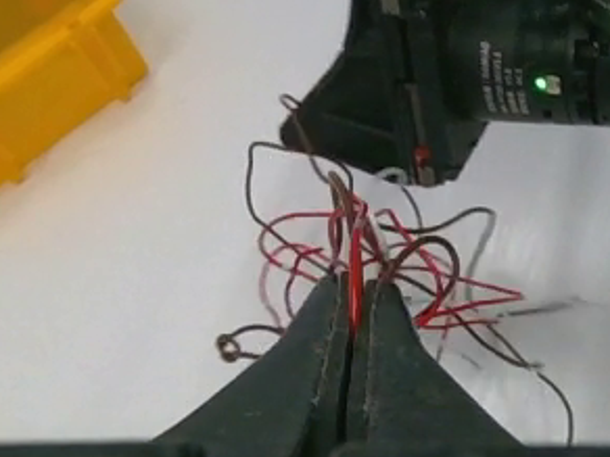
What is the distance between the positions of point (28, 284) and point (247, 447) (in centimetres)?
47.5

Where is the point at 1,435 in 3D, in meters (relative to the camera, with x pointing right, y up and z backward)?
(-0.169, -0.115, -0.479)

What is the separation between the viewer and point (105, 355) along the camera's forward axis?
0.485m

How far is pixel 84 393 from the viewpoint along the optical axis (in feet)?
1.564

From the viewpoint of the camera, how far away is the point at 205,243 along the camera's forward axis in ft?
1.658

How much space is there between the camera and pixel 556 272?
0.443m

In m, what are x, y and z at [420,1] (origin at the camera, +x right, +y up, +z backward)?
(0.042, 0.082, -0.288)

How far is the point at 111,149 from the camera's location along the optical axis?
0.558m

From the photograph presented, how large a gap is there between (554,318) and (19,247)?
0.332 metres

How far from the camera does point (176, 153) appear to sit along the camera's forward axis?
0.543 meters

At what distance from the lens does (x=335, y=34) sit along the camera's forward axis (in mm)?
562

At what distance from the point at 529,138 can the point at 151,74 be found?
0.875 ft

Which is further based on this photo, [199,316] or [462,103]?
[199,316]

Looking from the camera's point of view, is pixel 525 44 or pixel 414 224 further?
pixel 414 224

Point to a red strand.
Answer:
(356, 251)

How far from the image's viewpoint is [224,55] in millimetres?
576

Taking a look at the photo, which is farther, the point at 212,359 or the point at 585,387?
the point at 212,359

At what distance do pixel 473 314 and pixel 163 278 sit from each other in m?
0.185
